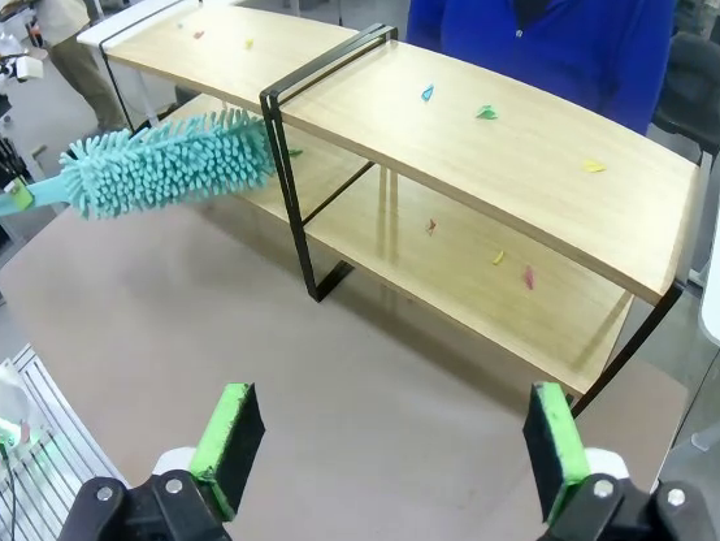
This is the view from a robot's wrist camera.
[INFO] the shelves at pixel x=534, y=151 or the turquoise microfibre duster at pixel x=172, y=156 nearer camera: The shelves.
[INFO] depth to pixel x=527, y=100: 0.45 m.
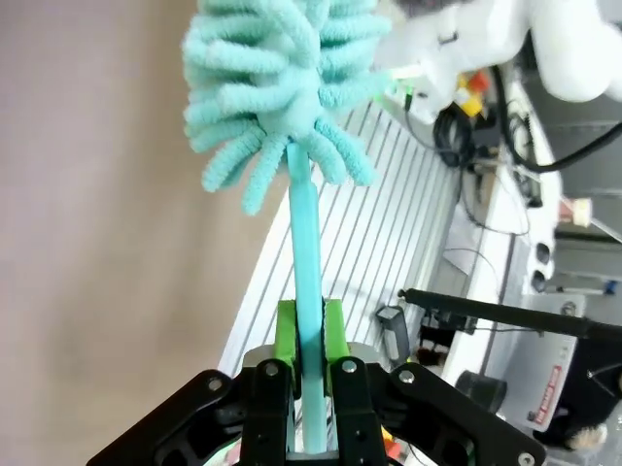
[INFO] pixel x=234, y=300 or the teal duster at pixel x=282, y=78 nearer camera: The teal duster at pixel x=282, y=78.
[INFO] depth to pixel x=286, y=431: 0.08 m.
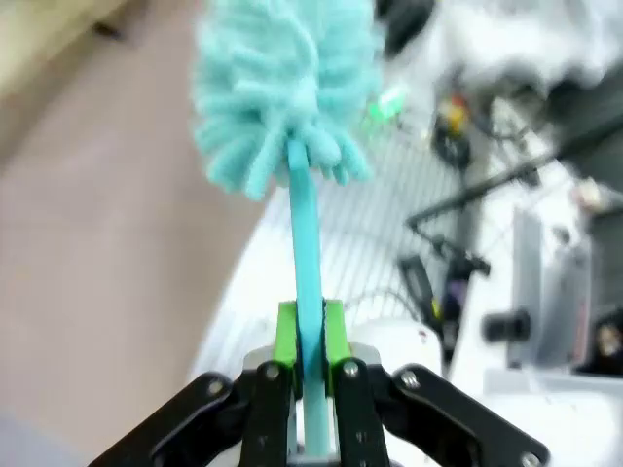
[INFO] pixel x=102, y=161 or pixel x=46, y=405 nearer camera: Pixel x=46, y=405.
[INFO] depth to pixel x=438, y=54: 0.72 m.
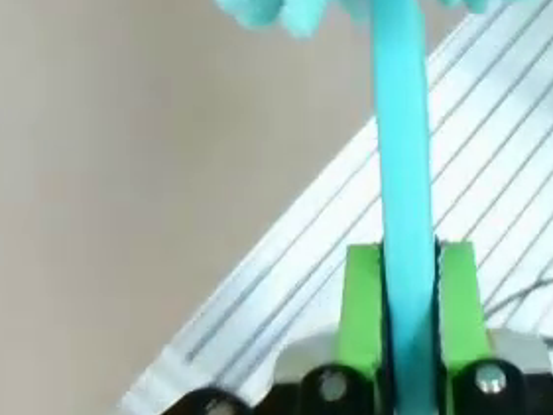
[INFO] pixel x=306, y=158 or pixel x=197, y=382 nearer camera: Pixel x=306, y=158.
[INFO] depth to pixel x=136, y=345: 0.44 m.
